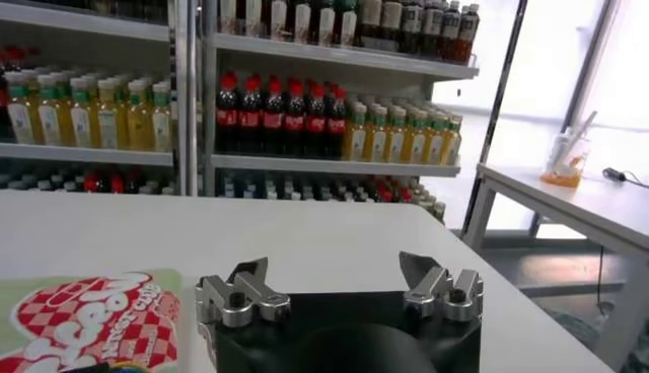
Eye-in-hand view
> What's the distance to the spot at pixel x=490, y=263 from the camera position?
Approx. 81.6 inches.
> distance camera the spot at pixel x=33, y=66
Approx. 41.3 inches.
> What's the camera's distance to the spot at pixel x=87, y=64?
Approx. 46.5 inches.
> Range to the spot at pixel x=49, y=173?
Approx. 45.0 inches.
> Quick one: depth of the spot at pixel x=48, y=78?
Approx. 36.3 inches.
